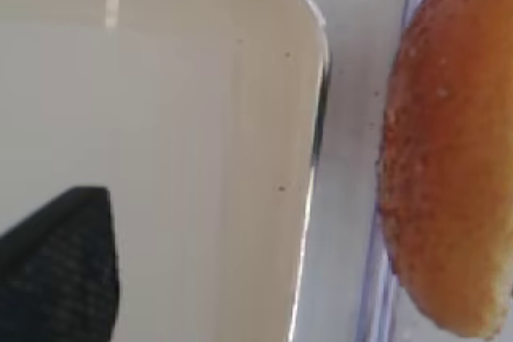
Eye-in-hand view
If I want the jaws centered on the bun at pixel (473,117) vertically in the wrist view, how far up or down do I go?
0.7 cm up
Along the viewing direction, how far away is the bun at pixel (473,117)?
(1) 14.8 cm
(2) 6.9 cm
(1) 14.8 cm
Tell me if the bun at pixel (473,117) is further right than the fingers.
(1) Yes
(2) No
(1) Yes
